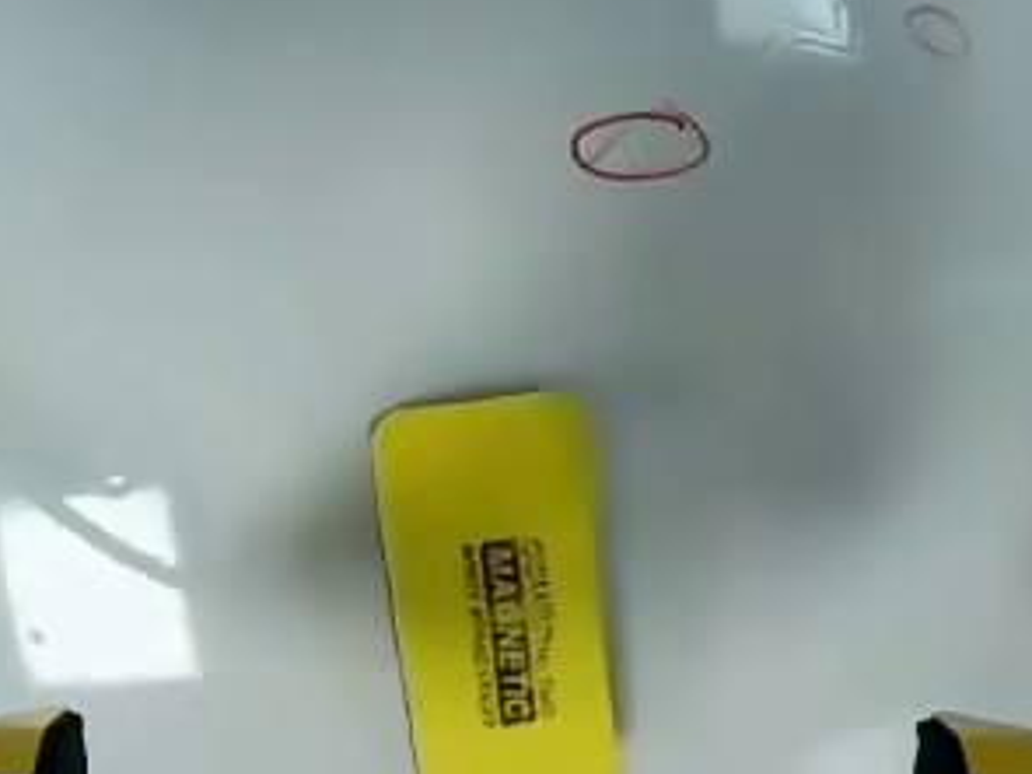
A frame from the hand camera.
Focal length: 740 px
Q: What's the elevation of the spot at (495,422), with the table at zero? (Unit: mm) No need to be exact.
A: It's 26 mm up.
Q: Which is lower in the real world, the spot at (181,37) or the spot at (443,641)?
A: The spot at (181,37) is lower.
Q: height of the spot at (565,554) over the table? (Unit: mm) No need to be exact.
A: It's 27 mm up.
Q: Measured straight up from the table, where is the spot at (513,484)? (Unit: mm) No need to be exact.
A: Its height is 27 mm.
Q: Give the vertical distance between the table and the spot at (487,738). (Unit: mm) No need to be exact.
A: Its height is 27 mm.
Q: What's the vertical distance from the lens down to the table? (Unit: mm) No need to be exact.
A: The camera is at 187 mm.
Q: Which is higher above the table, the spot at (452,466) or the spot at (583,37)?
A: It's the spot at (452,466).
